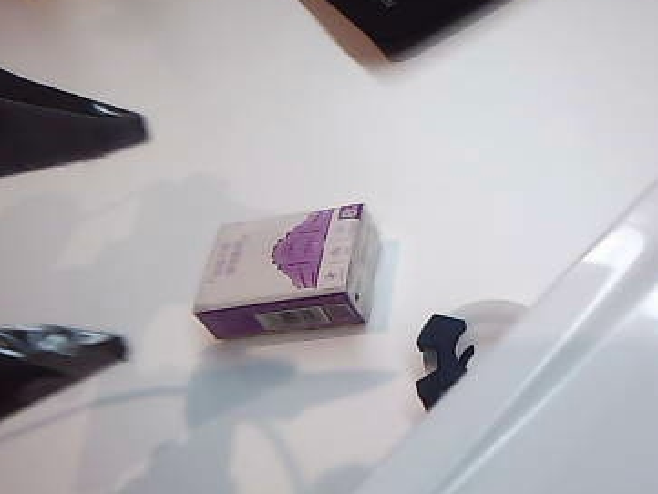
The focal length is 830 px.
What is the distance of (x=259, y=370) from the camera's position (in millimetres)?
362

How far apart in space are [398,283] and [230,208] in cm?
12.6

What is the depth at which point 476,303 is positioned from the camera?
0.332 m

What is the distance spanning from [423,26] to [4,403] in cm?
33.7

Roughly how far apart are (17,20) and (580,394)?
2.144ft

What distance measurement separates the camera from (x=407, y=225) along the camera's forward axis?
390 mm

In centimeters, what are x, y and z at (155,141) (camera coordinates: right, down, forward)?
(-10.9, -6.6, 53.0)

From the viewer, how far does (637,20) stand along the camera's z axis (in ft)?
1.412

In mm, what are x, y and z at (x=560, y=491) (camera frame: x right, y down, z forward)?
(77, 81, 271)

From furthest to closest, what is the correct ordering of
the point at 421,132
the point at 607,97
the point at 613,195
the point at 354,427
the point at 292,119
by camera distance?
the point at 292,119, the point at 421,132, the point at 607,97, the point at 613,195, the point at 354,427

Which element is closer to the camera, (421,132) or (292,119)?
(421,132)

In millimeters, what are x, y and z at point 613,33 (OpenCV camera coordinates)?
(149, -112, 430)

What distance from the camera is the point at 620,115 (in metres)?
0.386

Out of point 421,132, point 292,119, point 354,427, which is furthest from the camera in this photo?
point 292,119

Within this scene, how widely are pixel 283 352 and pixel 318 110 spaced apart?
6.94 inches

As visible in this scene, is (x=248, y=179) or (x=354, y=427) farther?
(x=248, y=179)

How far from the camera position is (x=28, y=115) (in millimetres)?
262

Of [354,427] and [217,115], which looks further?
[217,115]

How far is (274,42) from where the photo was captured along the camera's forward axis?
56.2 centimetres

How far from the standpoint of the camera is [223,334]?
0.376m

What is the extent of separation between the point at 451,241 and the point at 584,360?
0.091 metres

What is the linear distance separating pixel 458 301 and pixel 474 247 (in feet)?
0.101

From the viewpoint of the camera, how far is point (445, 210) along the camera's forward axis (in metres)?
0.387
